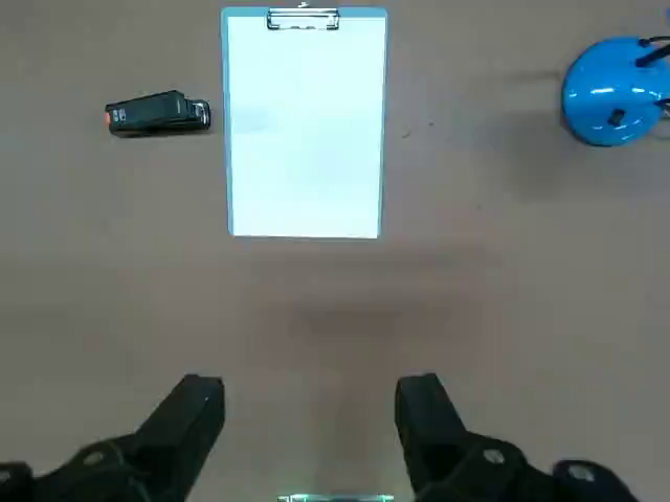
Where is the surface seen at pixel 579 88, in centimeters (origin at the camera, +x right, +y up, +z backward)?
(31.9, 22.2, -53.1)

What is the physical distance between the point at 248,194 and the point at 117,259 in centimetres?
22.7

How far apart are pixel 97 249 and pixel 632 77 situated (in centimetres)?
77.4

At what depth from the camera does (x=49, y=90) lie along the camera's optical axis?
22.15 inches

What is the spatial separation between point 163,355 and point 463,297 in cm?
47.3

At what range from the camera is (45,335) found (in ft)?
2.08

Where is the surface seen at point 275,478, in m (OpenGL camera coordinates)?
(-0.105, -0.375, -0.674)

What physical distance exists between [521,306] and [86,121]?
2.265 ft

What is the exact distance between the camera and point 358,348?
62.7cm

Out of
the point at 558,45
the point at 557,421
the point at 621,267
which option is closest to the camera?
the point at 558,45

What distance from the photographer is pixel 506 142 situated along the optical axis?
0.56 m

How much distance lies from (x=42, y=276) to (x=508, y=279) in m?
0.71

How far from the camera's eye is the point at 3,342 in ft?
2.09

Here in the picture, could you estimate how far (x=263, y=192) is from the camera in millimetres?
583

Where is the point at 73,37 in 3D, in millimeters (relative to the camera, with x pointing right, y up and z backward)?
(-361, 299, -548)

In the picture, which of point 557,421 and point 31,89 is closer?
point 31,89

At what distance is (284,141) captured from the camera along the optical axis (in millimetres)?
568

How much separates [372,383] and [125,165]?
0.49 metres

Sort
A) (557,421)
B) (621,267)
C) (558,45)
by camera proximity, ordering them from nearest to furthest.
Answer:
(558,45)
(621,267)
(557,421)

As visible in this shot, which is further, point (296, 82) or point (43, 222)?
point (43, 222)

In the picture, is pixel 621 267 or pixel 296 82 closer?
pixel 296 82

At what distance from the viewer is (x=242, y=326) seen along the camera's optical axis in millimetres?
624

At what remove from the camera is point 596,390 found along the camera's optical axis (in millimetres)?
633
